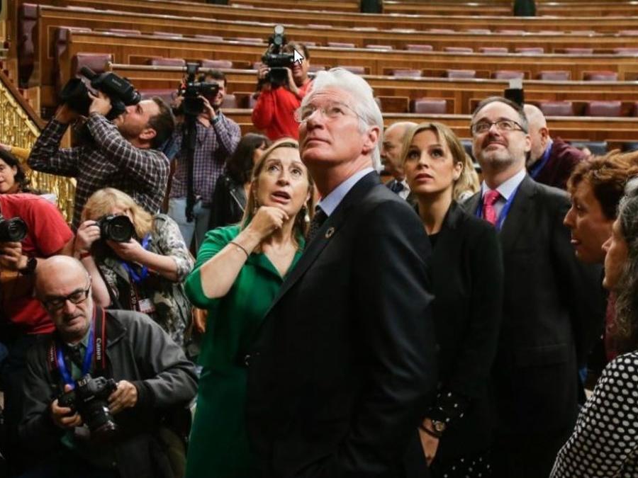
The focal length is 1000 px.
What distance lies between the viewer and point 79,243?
109 inches

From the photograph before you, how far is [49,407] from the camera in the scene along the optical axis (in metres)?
2.41

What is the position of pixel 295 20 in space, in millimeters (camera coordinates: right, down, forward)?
(-245, -2324, 10610)

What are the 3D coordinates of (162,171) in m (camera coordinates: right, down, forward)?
(-0.52, -0.23, 3.32)

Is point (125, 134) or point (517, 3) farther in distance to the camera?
point (517, 3)

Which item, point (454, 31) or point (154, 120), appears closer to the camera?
point (154, 120)

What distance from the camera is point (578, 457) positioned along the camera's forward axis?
1.46 m

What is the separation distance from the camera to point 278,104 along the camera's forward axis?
4.40m

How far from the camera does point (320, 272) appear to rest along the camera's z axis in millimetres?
1489

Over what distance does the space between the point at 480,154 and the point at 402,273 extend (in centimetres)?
104

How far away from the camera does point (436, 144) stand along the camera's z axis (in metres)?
2.20

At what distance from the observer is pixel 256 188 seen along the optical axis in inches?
86.0

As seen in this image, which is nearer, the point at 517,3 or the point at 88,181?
the point at 88,181

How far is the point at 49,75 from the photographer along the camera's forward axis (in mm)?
7857

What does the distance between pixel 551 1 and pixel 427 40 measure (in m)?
3.26

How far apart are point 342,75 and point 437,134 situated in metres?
0.66

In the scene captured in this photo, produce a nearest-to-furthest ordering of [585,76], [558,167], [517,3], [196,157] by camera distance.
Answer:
1. [558,167]
2. [196,157]
3. [585,76]
4. [517,3]

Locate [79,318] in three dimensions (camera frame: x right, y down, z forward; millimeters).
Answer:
(-595, 198, 2483)

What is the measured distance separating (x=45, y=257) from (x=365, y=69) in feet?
21.4

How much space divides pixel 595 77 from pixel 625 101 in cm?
91

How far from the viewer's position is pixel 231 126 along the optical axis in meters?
4.34

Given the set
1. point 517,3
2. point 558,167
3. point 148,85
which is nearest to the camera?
point 558,167

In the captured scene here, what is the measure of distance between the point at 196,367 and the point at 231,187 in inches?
45.3
